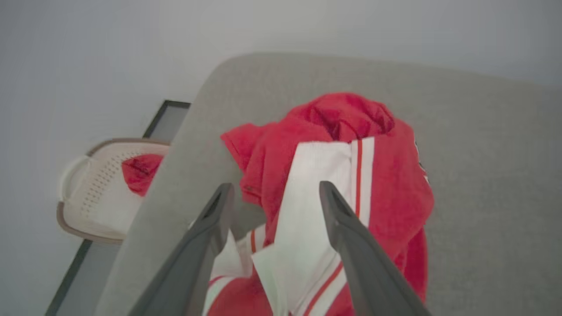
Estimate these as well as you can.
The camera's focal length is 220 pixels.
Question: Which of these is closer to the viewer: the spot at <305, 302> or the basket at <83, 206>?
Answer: The spot at <305, 302>

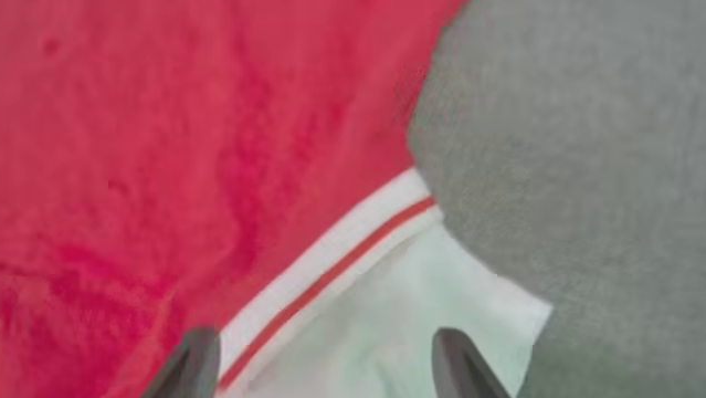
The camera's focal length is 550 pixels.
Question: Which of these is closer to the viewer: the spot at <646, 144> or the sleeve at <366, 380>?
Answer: The sleeve at <366, 380>

